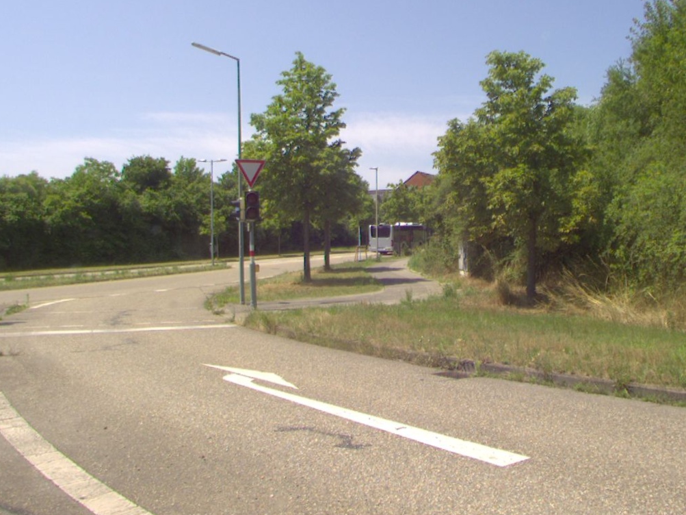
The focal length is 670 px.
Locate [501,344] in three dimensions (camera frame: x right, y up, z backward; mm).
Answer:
(2385, -1247, -9971)

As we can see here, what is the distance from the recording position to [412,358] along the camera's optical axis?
9664 millimetres

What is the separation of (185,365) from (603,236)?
10830mm

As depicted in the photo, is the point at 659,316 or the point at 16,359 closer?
the point at 16,359

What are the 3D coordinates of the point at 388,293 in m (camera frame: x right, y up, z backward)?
(1.54, -1.15, -22.31)

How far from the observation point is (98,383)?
7.99 metres

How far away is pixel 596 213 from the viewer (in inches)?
736

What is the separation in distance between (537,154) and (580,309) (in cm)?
439

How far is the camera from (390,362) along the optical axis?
963 centimetres

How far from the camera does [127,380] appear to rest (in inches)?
324

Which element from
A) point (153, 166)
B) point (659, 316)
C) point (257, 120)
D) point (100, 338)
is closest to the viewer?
point (100, 338)

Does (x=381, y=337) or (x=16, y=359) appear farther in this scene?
(x=381, y=337)

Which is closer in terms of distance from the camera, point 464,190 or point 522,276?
point 464,190

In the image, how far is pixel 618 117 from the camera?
80.4 ft

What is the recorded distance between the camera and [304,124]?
29.9m

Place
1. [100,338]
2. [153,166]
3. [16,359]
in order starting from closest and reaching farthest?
[16,359] < [100,338] < [153,166]

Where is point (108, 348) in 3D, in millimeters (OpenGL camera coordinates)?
(-3955, -1473, -11607)

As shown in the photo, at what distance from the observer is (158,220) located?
7485 cm

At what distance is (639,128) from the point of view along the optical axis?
20969mm

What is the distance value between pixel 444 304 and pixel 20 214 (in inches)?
2019

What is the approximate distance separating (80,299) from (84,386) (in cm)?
1693

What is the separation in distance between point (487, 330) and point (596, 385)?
4.14 meters

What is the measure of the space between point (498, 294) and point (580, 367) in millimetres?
10108
